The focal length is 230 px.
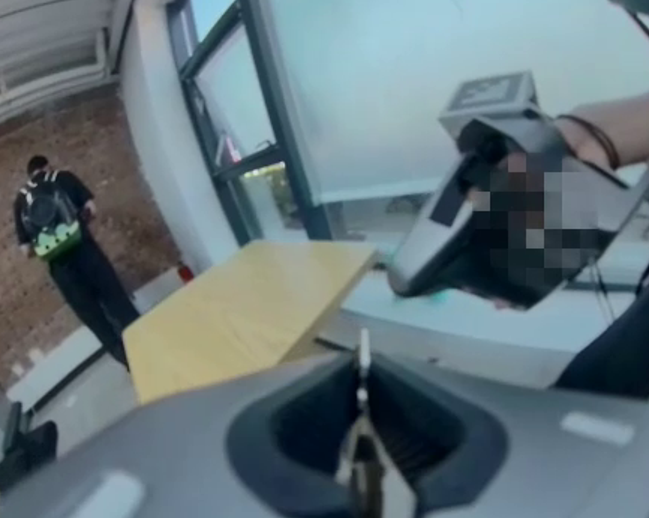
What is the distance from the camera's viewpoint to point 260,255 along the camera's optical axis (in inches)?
32.32

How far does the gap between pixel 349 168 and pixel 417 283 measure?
101.3 centimetres

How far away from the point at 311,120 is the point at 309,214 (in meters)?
0.48

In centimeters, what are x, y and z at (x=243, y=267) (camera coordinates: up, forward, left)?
(-3.0, 77.4, 28.0)

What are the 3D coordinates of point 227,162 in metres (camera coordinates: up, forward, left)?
(0.750, 1.658, 0.787)

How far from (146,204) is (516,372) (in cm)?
323.2

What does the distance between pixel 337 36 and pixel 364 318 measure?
1.22 meters

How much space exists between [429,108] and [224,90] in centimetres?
142.8

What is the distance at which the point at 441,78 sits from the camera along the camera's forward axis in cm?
59.7

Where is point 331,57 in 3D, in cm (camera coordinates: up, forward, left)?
(87.3, 77.2, -0.6)

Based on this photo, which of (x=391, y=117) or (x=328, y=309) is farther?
(x=391, y=117)

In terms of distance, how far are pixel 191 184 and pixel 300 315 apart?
5.354 ft

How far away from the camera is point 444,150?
0.74m

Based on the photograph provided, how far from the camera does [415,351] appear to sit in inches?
31.11

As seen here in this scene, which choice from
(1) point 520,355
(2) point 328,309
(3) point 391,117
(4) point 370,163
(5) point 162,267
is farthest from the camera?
(5) point 162,267

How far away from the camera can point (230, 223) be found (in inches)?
72.49

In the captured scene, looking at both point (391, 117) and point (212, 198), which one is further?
point (212, 198)

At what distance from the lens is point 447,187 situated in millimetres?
116

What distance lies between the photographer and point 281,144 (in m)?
1.03

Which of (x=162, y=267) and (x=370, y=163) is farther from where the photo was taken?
(x=162, y=267)

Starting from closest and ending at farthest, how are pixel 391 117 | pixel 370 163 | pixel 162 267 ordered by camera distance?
pixel 391 117 < pixel 370 163 < pixel 162 267

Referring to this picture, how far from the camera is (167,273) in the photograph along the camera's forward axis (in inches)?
94.01

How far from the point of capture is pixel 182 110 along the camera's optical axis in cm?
141.8
